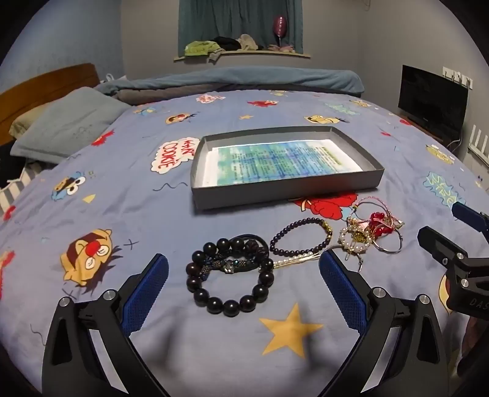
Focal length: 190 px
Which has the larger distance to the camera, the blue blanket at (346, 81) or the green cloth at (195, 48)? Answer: I think the green cloth.
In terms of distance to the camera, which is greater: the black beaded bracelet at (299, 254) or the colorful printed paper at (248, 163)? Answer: The colorful printed paper is further.
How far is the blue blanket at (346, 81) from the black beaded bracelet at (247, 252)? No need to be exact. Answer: Somewhere around 1311 mm.
